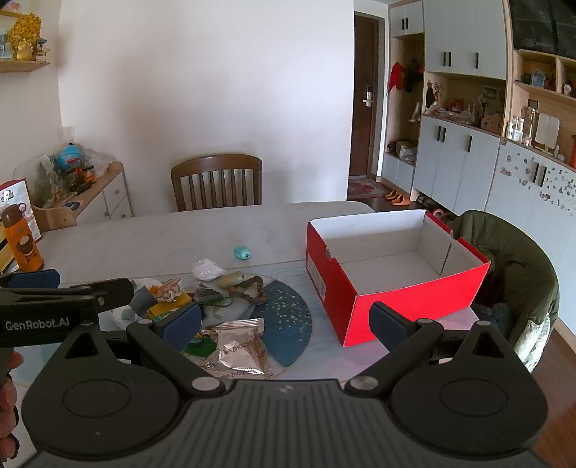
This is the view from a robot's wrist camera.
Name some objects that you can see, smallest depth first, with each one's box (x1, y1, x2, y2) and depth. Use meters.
- shiny foil packet: [201, 318, 272, 379], 0.331 m
- white plastic bag: [192, 258, 226, 281], 0.501 m
- red cardboard box: [307, 210, 490, 346], 0.551 m
- teal egg-shaped object: [234, 246, 251, 260], 0.561 m
- white drawer cabinet: [76, 192, 110, 225], 0.901 m
- white plastic bag: [83, 148, 116, 178], 1.087 m
- white drawer cabinet: [103, 174, 127, 213], 1.115 m
- white drawer cabinet: [110, 196, 132, 221], 1.208 m
- brown wooden chair: [171, 154, 262, 211], 1.264 m
- white drawer cabinet: [414, 116, 500, 215], 1.949 m
- brown door: [349, 15, 378, 176], 2.347 m
- orange shoe: [391, 195, 410, 206], 2.691 m
- white drawer cabinet: [383, 154, 414, 194], 2.837 m

